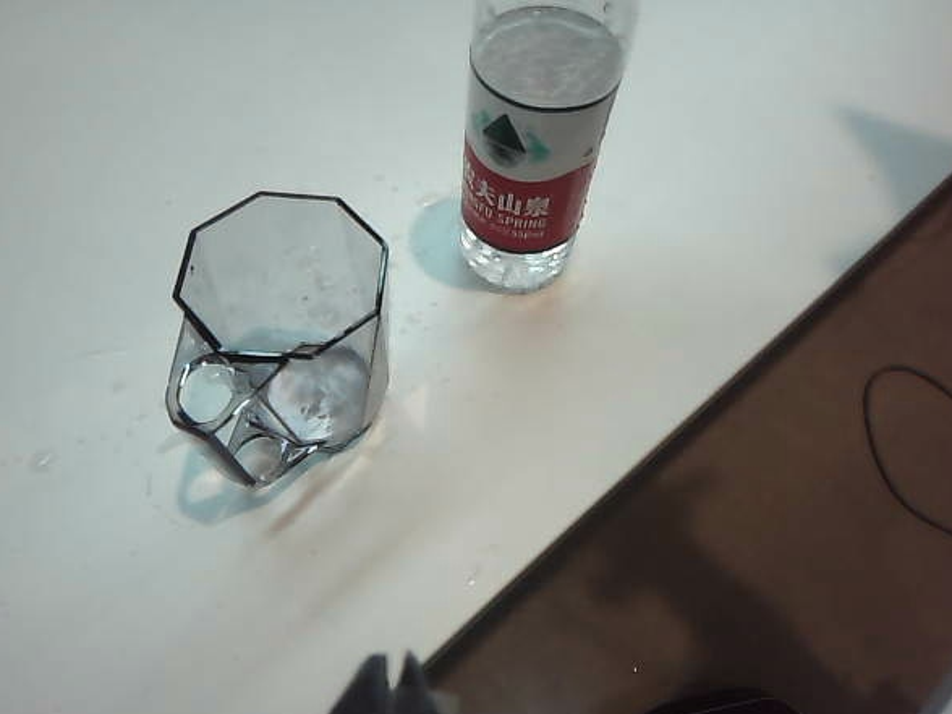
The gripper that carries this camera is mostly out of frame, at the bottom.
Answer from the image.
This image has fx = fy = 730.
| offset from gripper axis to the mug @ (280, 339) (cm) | left by 8.8 / down by 8.2 |
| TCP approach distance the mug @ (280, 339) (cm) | 28.0 |
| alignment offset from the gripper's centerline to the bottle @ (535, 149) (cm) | right by 3.8 / up by 1.6 |
